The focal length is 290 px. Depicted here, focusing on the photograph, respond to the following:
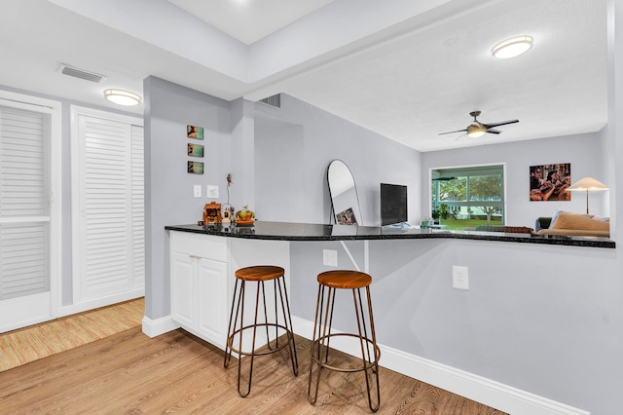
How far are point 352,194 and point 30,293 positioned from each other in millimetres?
4040

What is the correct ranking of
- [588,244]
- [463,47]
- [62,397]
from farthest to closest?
[463,47] → [62,397] → [588,244]

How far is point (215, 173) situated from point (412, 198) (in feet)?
18.4

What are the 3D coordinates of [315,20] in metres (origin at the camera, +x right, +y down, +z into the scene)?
(0.03, -1.41, 2.20)

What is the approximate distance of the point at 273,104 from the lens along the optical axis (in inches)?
139

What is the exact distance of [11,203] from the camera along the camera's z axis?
278cm

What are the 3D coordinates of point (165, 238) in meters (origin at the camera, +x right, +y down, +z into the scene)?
(-1.32, 0.28, 2.64)

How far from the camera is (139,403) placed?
166 centimetres

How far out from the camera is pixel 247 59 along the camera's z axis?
2695 millimetres

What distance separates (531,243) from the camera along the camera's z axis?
1.49 m

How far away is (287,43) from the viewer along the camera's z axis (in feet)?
7.81

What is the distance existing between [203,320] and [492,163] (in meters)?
6.99

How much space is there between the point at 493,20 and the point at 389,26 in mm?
1048

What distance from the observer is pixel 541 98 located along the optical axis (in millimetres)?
3900

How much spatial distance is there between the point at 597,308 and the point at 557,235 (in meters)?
0.43

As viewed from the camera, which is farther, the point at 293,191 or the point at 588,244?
the point at 293,191

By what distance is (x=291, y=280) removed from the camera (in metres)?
2.49

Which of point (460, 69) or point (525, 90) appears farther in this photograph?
point (525, 90)

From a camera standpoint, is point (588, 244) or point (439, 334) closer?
point (588, 244)

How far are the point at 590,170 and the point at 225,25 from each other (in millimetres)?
7036

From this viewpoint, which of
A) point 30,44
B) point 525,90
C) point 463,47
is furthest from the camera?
point 525,90

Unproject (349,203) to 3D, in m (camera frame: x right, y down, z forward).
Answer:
(0.61, -0.07, 4.59)

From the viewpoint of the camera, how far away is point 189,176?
2.80 meters
